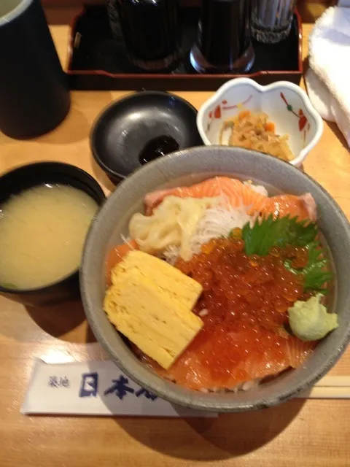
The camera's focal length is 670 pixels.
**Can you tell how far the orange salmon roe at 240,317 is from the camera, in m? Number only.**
0.406

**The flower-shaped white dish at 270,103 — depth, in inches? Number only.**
22.0

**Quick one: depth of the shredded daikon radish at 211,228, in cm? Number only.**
43.7

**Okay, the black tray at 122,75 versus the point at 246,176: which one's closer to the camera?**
point at 246,176

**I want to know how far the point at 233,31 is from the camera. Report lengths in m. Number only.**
0.545

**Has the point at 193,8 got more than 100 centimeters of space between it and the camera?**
no

